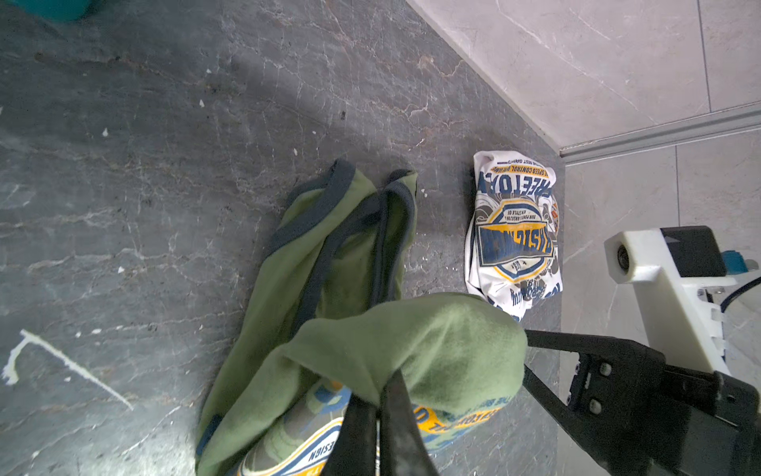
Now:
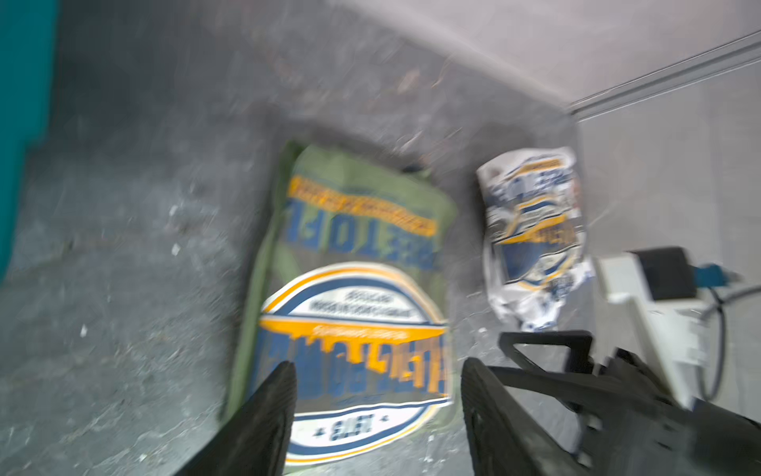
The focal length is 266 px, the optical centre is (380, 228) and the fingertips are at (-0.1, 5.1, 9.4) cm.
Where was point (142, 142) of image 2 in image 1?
[199, 5]
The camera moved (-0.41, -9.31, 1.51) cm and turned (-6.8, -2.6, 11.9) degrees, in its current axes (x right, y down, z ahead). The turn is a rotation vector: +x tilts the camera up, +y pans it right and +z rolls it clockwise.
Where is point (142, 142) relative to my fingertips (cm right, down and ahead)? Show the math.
Same point in image 1: (199, 5)
Lens distortion: small, but non-square pixels can throw off triangulation
Depth by eye: about 17.1 cm
Right of the camera: about -15.3 cm
Down from the camera: about -5.2 cm
From the fingertips = (right, down, depth) - fingertips = (-15.3, -5.2, 17.1) - (-0.1, 5.1, 9.4) = (-15.2, -10.3, 7.7) cm
Would the fingertips close on that exact spot? no
